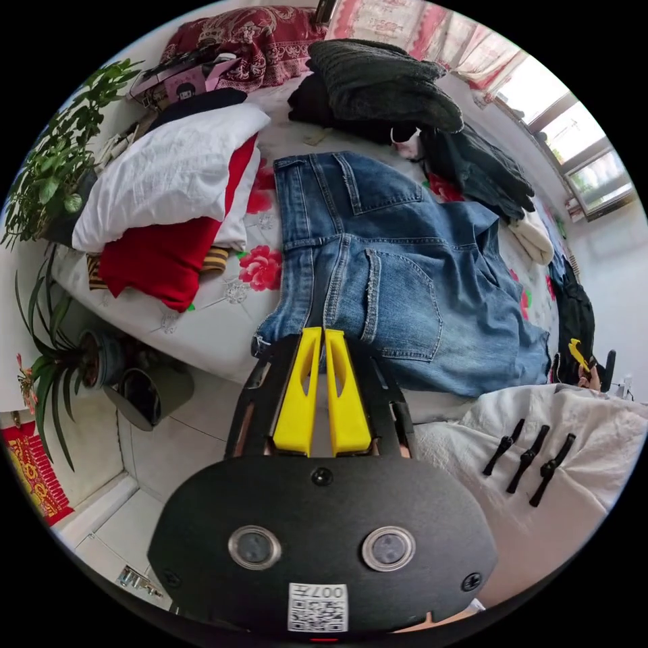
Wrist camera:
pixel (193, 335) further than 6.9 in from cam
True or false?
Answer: True
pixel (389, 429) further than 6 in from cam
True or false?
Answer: False
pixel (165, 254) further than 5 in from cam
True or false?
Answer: True
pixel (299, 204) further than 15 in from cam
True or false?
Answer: False
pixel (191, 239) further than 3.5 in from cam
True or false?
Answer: True
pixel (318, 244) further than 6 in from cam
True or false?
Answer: True
